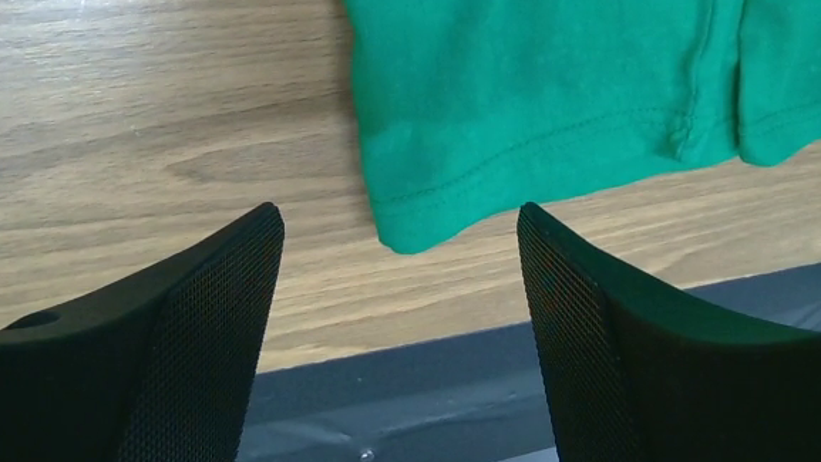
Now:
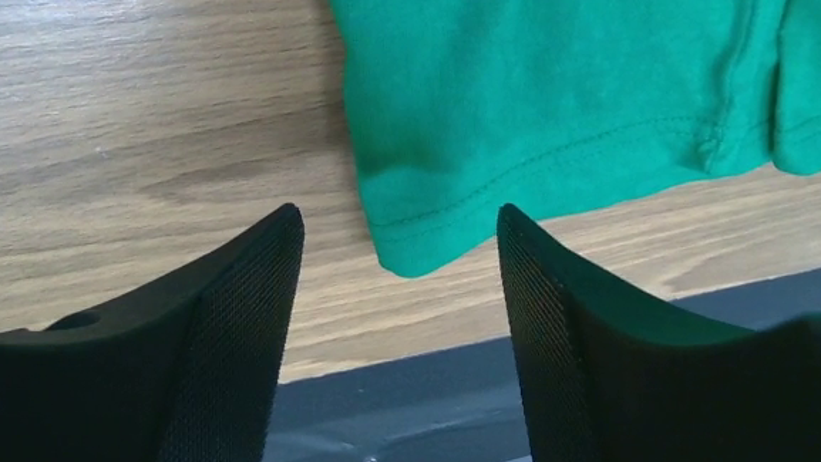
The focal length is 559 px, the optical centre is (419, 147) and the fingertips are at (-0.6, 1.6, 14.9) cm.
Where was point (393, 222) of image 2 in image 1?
[394, 198]
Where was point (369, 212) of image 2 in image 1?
[371, 190]
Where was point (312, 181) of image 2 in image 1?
[321, 164]
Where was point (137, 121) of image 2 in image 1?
[169, 102]
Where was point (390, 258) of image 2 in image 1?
[390, 234]
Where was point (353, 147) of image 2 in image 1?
[359, 131]
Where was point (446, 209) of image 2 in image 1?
[441, 187]
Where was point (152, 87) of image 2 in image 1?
[186, 71]
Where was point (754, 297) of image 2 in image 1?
[734, 295]
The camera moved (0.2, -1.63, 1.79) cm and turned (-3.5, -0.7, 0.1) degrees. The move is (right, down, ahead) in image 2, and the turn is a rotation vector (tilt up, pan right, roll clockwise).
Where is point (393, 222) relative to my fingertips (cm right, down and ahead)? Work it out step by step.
Match in image 1: (394, 198)
Lens distortion: small
Without the rotation = (394, 198) rotated by (3.5, 0.7, -0.1) degrees = (401, 164)
Disparity in y = 164 - 222 = -58 px
Pixels from centre = 164 - 147 = 17 px
Depth = (focal length · move down - pixels from centre · move ahead) / disparity = (559 · (-1.63) - 17 · 1.79) / (-58) = (-911.17 - 30.43) / (-58) = -941.6 / (-58) = 16.2 cm
Right of the camera = (x - centre x) · depth / focal length = (393 - 419) · 16.2 / 559 = -0.8 cm
Down from the camera = (y - centre y) · depth / focal length = (222 - 147) · 16.2 / 559 = 2.2 cm
Offset = (right, down, depth) - fingertips = (-0.8, 2.2, 16.2) - (-0.6, 1.6, 14.9) = (-0.2, 0.6, 1.3) cm
Between the fingers? maybe
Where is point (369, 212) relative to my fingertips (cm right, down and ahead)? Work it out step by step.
Match in image 1: (371, 190)
Lens distortion: small
Without the rotation = (371, 190) rotated by (3.5, 0.7, -0.1) degrees = (378, 156)
Disparity in y = 156 - 212 = -56 px
Pixels from centre = 156 - 147 = 9 px
Depth = (focal length · move down - pixels from centre · move ahead) / disparity = (559 · (-1.63) - 9 · 1.79) / (-56) = (-911.17 - 16.11) / (-56) = -927.28 / (-56) = 16.6 cm
Right of the camera = (x - centre x) · depth / focal length = (369 - 419) · 16.6 / 559 = -1.5 cm
Down from the camera = (y - centre y) · depth / focal length = (212 - 147) · 16.6 / 559 = 1.9 cm
Offset = (right, down, depth) - fingertips = (-1.5, 1.9, 16.6) - (-0.6, 1.6, 14.9) = (-0.9, 0.3, 1.7) cm
Between the fingers? maybe
